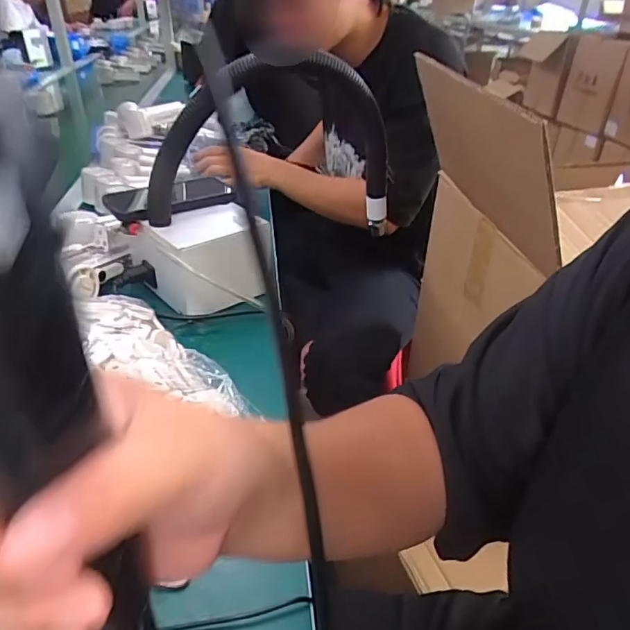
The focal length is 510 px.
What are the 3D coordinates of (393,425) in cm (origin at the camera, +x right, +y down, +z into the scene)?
(5.0, 7.0, 32.7)

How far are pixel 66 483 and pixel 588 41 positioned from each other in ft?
8.623

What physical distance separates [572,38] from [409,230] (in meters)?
1.901

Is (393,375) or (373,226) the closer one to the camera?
(373,226)

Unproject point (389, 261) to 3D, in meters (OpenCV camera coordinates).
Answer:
(0.150, -0.107, 1.037)

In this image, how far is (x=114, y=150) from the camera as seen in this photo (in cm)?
104.4

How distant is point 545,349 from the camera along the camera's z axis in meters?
0.284

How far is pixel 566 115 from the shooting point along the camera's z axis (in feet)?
7.391

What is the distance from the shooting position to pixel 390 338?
947 mm

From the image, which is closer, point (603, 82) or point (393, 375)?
point (393, 375)

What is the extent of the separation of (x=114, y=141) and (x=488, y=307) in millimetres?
831

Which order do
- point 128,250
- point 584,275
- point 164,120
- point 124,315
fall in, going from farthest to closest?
1. point 164,120
2. point 128,250
3. point 124,315
4. point 584,275

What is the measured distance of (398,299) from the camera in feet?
3.204

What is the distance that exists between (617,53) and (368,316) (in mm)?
1941

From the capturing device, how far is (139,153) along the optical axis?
102.8 centimetres

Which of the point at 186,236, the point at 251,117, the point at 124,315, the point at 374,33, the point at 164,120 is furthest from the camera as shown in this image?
the point at 251,117

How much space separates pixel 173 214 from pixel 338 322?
402mm

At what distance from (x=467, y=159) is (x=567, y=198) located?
15.4 centimetres

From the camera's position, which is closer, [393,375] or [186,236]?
[186,236]

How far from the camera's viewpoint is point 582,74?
86.19 inches

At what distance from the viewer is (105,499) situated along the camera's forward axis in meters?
0.137

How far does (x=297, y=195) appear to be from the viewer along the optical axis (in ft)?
3.097

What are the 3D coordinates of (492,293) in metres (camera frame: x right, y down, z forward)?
(0.223, -0.027, 0.646)
